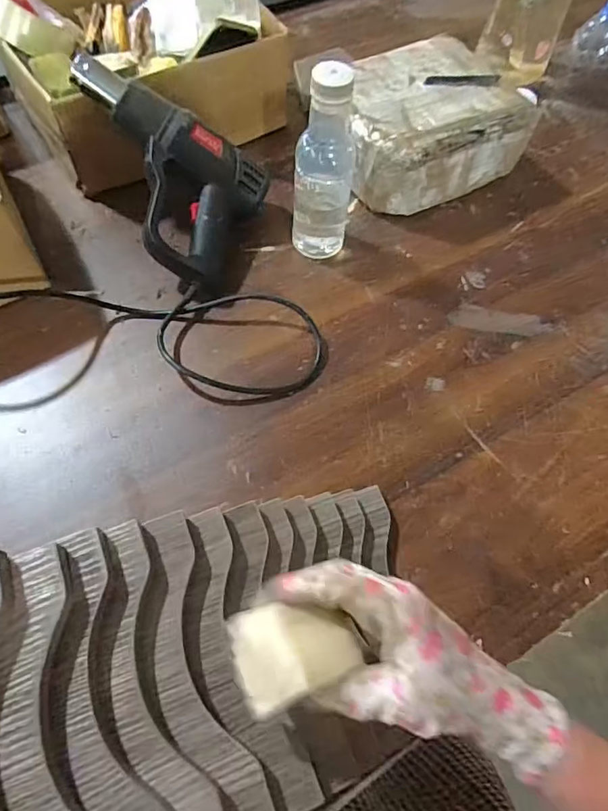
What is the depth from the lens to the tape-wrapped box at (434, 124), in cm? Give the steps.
Edges: (352, 116), (540, 116)
True size across the view ≈ 25.2 cm
Size in pixels = 540 − 352 = 188 px
Focal length ≈ 500 px
Distance from the camera = focal length × true size / size in pixels = 500 × 25.2 / 188 = 67.0 cm
